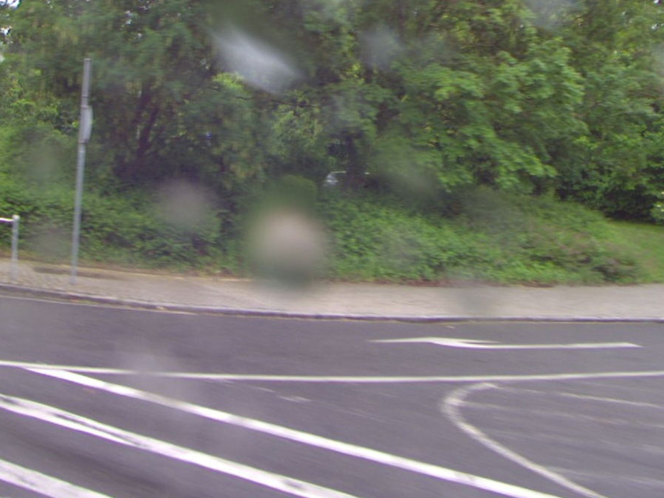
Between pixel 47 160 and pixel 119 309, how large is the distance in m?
7.24

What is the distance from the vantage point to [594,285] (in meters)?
22.1

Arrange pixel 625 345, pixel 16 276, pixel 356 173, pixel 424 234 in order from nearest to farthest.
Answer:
pixel 16 276 → pixel 625 345 → pixel 424 234 → pixel 356 173

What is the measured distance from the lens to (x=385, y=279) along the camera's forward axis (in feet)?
61.3

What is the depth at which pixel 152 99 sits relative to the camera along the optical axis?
14.3m

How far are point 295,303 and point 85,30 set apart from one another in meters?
6.40

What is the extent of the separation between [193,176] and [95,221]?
12.3 feet

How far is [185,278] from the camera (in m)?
15.3

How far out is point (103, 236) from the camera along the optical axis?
49.0ft

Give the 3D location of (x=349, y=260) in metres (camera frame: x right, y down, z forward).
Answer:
(0.39, 0.26, 18.71)

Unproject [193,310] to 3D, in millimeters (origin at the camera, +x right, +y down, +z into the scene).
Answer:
(-2068, 873, 10788)

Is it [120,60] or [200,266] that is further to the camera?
[200,266]

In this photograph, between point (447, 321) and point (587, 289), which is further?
point (587, 289)

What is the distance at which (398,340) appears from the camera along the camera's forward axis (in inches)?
417

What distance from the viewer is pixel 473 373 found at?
8773 millimetres

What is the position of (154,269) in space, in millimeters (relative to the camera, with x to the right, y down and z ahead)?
(-3737, 424, 15172)

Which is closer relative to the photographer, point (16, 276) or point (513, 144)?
point (16, 276)

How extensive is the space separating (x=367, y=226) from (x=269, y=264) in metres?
3.57

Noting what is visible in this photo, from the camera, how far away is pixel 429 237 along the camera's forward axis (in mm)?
20519

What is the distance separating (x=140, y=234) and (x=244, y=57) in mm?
4678

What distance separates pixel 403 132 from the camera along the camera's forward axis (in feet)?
70.2

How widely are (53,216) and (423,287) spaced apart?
8.93 m

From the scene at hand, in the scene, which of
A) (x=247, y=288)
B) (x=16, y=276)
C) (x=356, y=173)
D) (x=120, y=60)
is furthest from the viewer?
(x=356, y=173)
